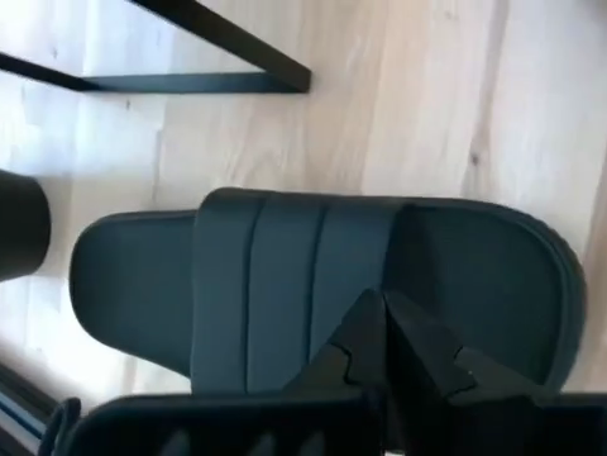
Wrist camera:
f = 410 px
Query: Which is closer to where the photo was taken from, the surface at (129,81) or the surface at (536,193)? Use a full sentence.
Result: Between the surface at (129,81) and the surface at (536,193), the one that comes first in depth is the surface at (536,193).
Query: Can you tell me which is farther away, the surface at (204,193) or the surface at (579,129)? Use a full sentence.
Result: Given the surface at (204,193) and the surface at (579,129), the farther one from the lens is the surface at (204,193).
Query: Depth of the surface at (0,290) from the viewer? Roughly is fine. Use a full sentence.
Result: In camera coordinates, the surface at (0,290) has a depth of 36 cm.
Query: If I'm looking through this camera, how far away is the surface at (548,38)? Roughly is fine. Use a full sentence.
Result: The camera's distance to the surface at (548,38) comes out to 15 cm.
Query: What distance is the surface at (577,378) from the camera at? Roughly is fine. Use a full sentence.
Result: The distance between the lens and the surface at (577,378) is 14 cm.
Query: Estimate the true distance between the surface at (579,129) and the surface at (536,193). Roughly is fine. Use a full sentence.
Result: The surface at (579,129) and the surface at (536,193) sit about 3 cm from each other.
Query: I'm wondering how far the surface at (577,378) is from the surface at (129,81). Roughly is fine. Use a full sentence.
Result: distance from the surface at (129,81) to the surface at (577,378) is roughly 29 cm
